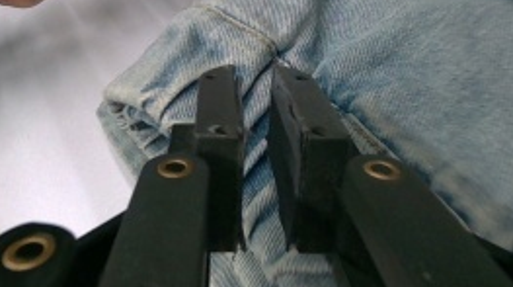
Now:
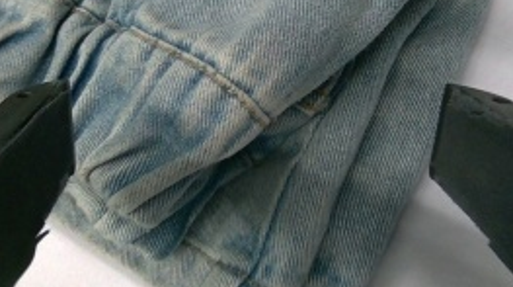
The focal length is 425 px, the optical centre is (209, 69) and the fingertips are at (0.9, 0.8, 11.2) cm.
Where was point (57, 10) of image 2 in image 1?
[262, 60]
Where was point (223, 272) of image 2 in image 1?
out of view
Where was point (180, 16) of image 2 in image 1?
[411, 123]
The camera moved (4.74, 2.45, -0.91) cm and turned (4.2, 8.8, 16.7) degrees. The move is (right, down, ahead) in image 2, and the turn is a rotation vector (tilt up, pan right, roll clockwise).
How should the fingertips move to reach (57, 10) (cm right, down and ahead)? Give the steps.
Match in image 1: (262, 60)
Lens distortion: small
With the camera's turn undone = (262, 60) rotated by (-4.2, -8.8, -16.7) degrees = (197, 85)
Parallax in x = 197 - 57 = 140 px
Pixels from centre = 197 - 209 = -12 px
Depth = (focal length * move right - pixels from centre * move ahead) / parallax = (425 * 4.74 - (-12) * (-0.91)) / 140 = (2014.5 - 10.92) / 140 = 2003.58 / 140 = 14.3 cm
Right of the camera = (x - centre x) * depth / focal length = (57 - 209) * 14.3 / 425 = -5.1 cm
Down from the camera = (y - centre y) * depth / focal length = (10 - 69) * 14.3 / 425 = -2.0 cm
Offset = (right, down, depth) - fingertips = (-5.1, -2.0, 14.3) - (0.9, 0.8, 11.2) = (-6.0, -2.8, 3.1) cm
Between the fingers? no
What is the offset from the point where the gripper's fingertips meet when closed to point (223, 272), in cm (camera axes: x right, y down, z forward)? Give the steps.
Match in image 1: out of view, so can't triangulate
Depth by eye: about 12.9 cm
Right of the camera = (x - centre x) * depth / focal length = (223 - 209) * 12.9 / 425 = 0.4 cm
Down from the camera = (y - centre y) * depth / focal length = (272 - 69) * 12.9 / 425 = 6.2 cm
Offset = (right, down, depth) - fingertips = (0.4, 6.2, 12.9) - (0.9, 0.8, 11.2) = (-0.5, 5.4, 1.7) cm
Between the fingers? no
